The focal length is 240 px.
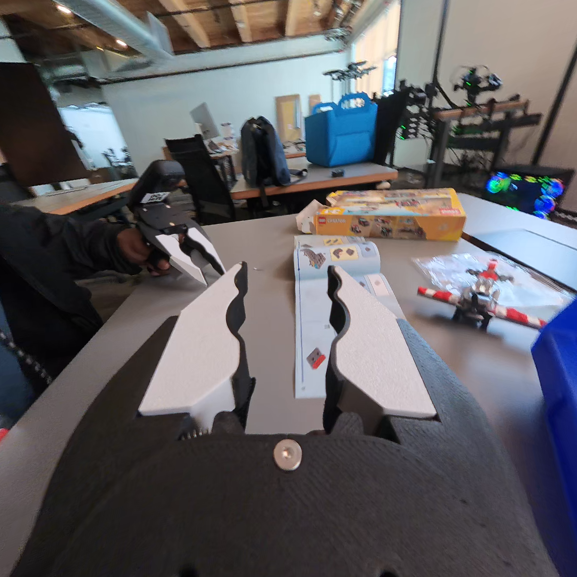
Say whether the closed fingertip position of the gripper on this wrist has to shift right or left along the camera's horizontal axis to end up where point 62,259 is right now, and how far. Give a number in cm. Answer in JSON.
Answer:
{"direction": "left", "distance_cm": 34.7}

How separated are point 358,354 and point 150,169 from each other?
375 millimetres

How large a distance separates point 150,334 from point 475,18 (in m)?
4.64

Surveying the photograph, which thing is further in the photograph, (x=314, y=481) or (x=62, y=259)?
(x=62, y=259)

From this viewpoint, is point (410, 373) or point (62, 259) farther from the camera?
point (62, 259)

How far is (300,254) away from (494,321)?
25.1 cm

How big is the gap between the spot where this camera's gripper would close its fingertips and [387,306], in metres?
0.19

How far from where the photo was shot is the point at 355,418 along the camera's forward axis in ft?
0.20

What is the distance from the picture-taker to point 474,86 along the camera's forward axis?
82.94 inches

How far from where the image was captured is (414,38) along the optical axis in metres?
3.79

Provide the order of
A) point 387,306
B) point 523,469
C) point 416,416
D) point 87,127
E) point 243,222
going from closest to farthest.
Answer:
point 416,416, point 523,469, point 387,306, point 243,222, point 87,127

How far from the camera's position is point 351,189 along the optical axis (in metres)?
1.15

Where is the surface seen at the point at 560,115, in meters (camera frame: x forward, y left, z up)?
(2.148, -2.410, 1.535)

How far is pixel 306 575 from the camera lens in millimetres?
37

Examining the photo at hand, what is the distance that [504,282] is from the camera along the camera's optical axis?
0.969 feet

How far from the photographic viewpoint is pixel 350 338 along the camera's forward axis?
8.4 cm

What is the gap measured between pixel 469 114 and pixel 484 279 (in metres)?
2.72

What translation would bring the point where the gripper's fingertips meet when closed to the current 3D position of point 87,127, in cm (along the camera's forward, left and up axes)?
(472.4, 404.6, 322.7)

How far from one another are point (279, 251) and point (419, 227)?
0.26 m

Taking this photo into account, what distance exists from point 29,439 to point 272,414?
0.21 metres

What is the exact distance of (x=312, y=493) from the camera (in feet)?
0.15

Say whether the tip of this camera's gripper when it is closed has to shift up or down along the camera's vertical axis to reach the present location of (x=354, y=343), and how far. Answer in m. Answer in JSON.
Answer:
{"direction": "down", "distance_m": 0.034}

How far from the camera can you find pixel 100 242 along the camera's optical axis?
1.270 feet

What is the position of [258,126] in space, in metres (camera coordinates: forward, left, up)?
(0.931, 0.116, 0.621)

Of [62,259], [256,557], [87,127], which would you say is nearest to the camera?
[256,557]

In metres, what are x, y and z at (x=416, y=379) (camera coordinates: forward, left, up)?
(0.071, -0.038, -0.027)

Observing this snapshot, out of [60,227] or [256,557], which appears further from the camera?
[60,227]
